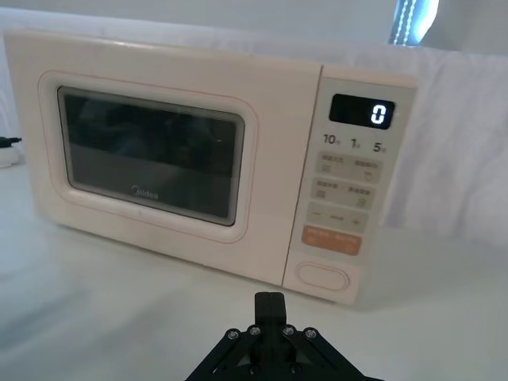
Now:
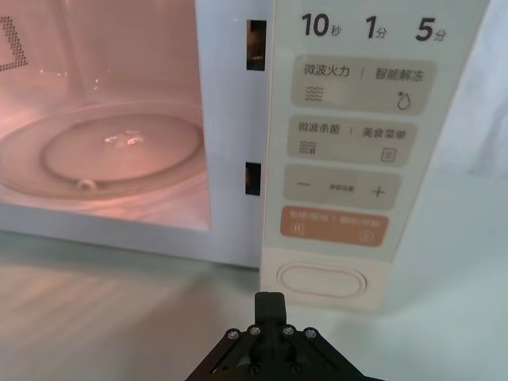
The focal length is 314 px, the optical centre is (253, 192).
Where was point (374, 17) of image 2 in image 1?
[355, 139]
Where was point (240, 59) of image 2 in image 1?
[293, 149]
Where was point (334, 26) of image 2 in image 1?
[337, 140]
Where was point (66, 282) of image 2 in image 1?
[157, 264]
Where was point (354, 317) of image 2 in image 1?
[341, 309]
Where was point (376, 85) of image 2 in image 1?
[355, 167]
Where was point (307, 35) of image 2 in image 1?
[325, 142]
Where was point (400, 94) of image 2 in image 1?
[366, 173]
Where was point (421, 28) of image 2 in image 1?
[375, 146]
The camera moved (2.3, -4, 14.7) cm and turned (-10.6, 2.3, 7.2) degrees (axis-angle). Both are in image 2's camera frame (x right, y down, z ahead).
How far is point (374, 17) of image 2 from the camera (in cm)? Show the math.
In image 1: (355, 139)
Lens distortion: small
Corrected for the turn = (355, 139) rotated by (10.6, -2.3, -7.2) degrees = (335, 65)
Parallax in y = 65 - 17 = 48 px
Pixels from centre = 65 - 192 = -127 px
Depth = (focal length · move down - pixels from centre · move ahead) / parallax = (314 · (-4) - (-127) · 14.7) / 48 = (-1256 - (-1866.9)) / 48 = 610.9 / 48 = 12.7 cm
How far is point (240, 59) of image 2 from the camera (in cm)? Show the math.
In image 1: (293, 149)
Lens distortion: small
Corrected for the turn = (293, 149) rotated by (10.6, -2.3, -7.2) degrees = (272, 84)
Parallax in x = 272 - 240 = 32 px
Pixels from centre = 272 - 253 = 19 px
Depth = (focal length · move right - pixels from centre · move ahead) / parallax = (314 · 2.3 - 19 · 14.7) / 32 = (722.2 - 279.3) / 32 = 442.9 / 32 = 13.8 cm
